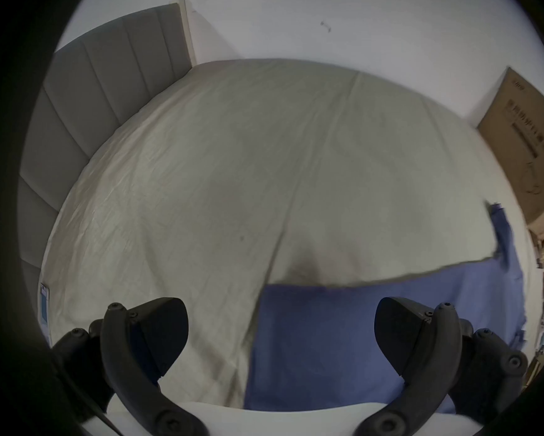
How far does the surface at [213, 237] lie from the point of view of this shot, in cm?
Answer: The camera is 19.2 cm from the surface at [213, 237].
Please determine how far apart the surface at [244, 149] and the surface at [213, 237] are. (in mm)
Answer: The distance is about 142 mm.
